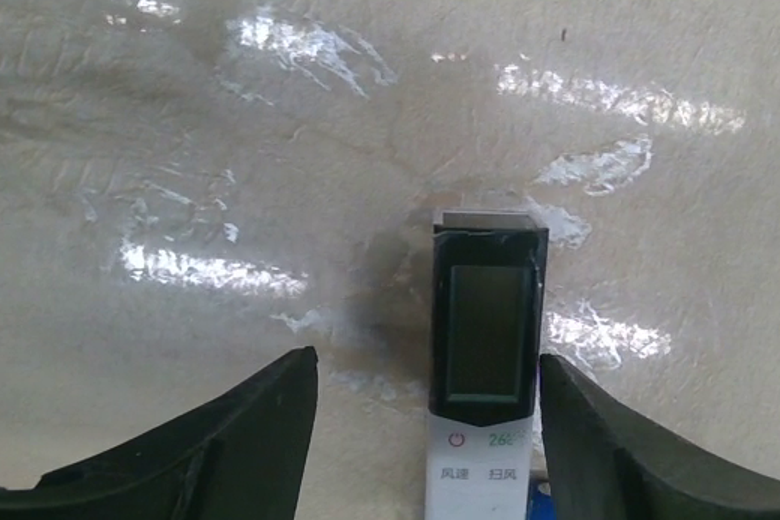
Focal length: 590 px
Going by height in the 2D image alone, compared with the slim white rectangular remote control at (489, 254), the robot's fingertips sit lower.
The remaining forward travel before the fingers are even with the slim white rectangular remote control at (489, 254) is 2 cm.
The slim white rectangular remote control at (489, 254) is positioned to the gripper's right.
